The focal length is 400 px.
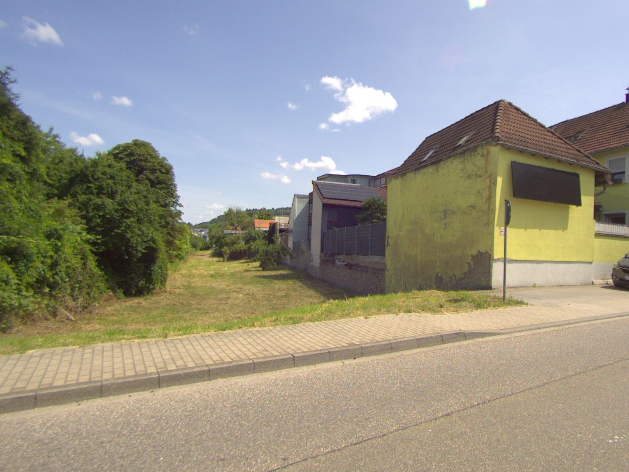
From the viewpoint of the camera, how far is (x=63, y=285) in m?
14.3

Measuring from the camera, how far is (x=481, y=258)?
495 inches

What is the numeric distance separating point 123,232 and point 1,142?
363 inches

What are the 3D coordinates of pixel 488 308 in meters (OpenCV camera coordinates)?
(3.71, 1.49, 8.21)

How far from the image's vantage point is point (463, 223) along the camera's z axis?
1356cm

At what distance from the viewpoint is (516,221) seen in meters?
12.6

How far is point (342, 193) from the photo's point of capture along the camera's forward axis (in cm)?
3743

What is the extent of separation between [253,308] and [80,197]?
10310 mm

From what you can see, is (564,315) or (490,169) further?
(490,169)

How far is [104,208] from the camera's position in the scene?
20.4 metres

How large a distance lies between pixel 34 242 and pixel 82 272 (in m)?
4.07

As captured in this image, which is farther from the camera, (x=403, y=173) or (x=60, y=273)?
(x=403, y=173)

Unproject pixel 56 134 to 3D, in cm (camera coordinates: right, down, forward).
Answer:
(-1574, -598, 2525)

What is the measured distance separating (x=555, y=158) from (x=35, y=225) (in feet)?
56.5

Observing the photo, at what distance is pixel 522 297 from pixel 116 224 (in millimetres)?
19305

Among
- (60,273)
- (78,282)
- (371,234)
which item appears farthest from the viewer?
(371,234)

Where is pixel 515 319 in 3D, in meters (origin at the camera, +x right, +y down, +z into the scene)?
(3.82, 1.52, 7.27)

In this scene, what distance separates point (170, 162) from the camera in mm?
38018

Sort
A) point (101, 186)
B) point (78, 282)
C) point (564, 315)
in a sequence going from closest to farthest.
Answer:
point (564, 315), point (78, 282), point (101, 186)

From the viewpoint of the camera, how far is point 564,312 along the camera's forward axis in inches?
317

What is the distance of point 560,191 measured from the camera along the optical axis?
13.2m

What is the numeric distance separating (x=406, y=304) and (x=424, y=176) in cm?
955

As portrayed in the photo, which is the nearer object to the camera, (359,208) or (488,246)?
(488,246)
